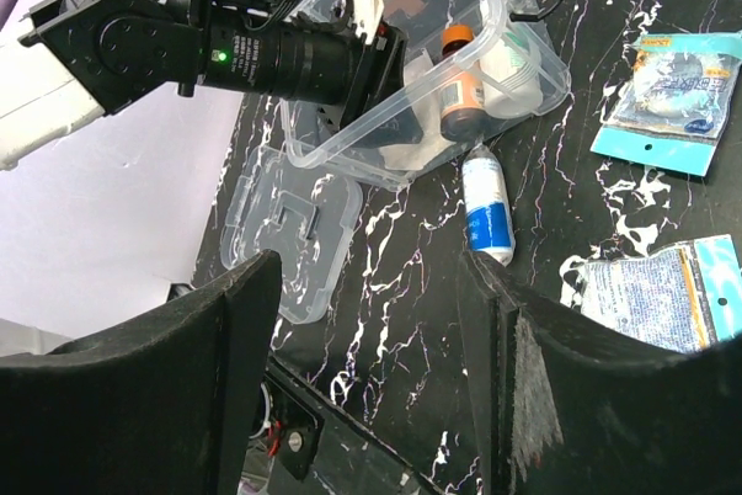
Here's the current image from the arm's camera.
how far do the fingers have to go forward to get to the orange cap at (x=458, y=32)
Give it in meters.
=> approximately 0.303 meters
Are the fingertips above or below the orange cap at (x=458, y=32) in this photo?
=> below
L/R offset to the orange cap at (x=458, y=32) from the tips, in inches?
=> right 2.7 inches
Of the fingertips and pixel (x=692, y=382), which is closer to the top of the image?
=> the fingertips
